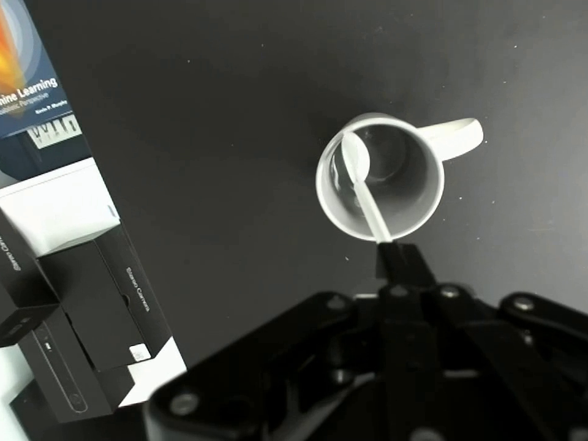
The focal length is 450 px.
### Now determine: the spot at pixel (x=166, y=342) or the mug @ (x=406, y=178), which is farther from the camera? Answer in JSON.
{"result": "spot at pixel (x=166, y=342)"}

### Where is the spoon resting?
In the mug

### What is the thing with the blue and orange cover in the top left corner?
It is a book with "Learning" visible in its title.

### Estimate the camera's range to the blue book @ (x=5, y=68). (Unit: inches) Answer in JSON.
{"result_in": 27}

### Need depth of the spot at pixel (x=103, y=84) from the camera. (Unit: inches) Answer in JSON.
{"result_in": 17}

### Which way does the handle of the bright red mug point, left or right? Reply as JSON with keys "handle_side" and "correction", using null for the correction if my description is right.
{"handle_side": "right", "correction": "The mug is white, not bright red."}

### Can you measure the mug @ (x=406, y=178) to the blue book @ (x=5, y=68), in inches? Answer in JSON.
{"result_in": 24}

